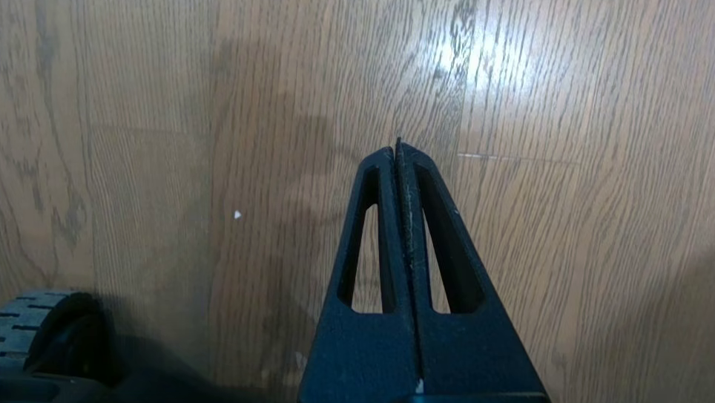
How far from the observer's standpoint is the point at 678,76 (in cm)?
45.2

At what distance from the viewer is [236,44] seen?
0.451 metres

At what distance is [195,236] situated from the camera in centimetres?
50.5

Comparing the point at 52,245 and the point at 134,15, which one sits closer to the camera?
the point at 134,15

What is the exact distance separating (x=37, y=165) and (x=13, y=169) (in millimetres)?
28

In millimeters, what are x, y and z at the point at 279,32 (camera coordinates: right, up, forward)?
(-77, 164, 447)

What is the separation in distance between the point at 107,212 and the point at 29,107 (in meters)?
0.132

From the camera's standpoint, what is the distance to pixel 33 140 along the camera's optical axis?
483 millimetres

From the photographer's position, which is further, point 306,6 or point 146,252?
point 146,252

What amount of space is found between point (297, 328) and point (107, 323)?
216 millimetres

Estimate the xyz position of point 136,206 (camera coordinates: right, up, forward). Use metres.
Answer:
(-0.236, -0.005, 0.498)

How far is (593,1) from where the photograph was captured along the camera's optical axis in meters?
0.436

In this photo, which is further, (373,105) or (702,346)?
(702,346)

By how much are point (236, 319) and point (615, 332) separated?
420mm

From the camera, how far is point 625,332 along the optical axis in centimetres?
52.5

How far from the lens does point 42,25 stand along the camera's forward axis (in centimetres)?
45.2

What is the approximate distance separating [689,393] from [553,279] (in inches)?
8.72

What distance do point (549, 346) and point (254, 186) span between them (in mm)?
368

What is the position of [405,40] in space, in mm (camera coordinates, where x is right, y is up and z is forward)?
(44, 155, 446)

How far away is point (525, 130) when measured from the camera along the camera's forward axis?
1.529 feet

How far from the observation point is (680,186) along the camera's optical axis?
1.574 feet
